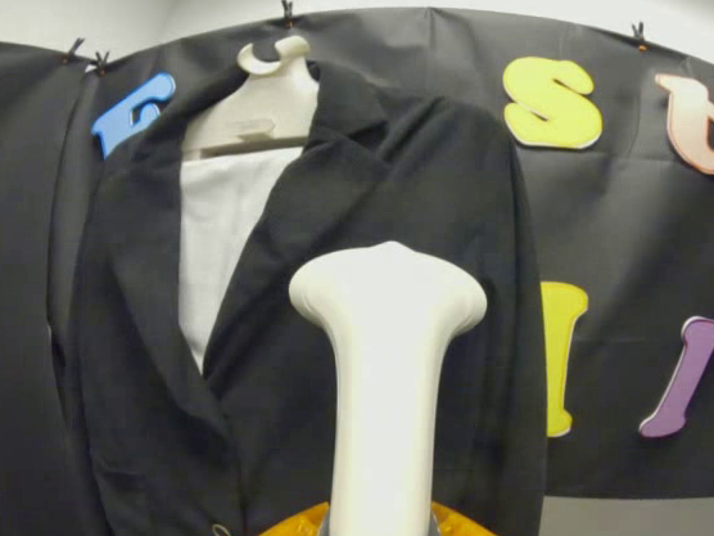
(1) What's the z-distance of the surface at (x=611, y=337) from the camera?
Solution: 628 mm.
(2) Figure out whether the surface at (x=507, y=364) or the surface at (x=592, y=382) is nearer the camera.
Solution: The surface at (x=507, y=364).
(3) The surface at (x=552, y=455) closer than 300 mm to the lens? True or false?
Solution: False.
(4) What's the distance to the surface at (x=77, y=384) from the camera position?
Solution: 330 mm.
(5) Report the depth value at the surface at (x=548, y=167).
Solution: 677 mm.
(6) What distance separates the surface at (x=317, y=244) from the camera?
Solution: 271 mm.
